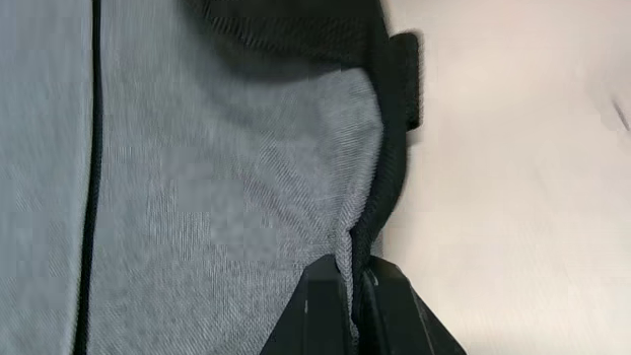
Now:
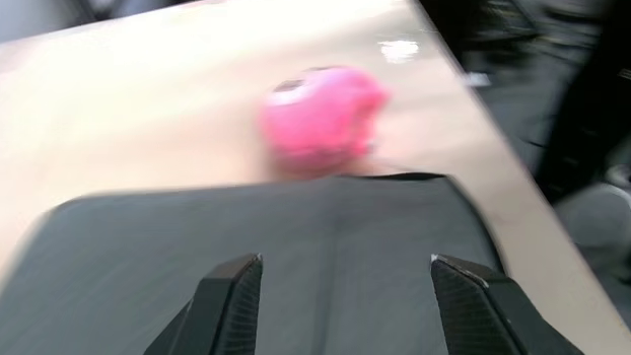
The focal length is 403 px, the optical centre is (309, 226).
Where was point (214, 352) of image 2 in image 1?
on the gripper
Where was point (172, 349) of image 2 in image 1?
on the gripper
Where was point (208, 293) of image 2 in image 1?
on the gripper
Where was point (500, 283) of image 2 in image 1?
on the gripper
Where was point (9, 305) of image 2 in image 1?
out of view
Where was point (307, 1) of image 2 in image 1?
out of view
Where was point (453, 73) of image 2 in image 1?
out of view
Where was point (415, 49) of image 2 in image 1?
out of view
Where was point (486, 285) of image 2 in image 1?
on the gripper
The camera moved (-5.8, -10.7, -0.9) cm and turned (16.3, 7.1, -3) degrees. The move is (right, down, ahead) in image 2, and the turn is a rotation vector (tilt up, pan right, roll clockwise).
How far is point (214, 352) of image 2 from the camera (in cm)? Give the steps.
Match in image 1: it moves with the camera, so can't triangulate
Estimated depth ≈ 6.3 cm
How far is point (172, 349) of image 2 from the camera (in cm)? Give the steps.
Match in image 1: it moves with the camera, so can't triangulate
Estimated depth ≈ 6.5 cm
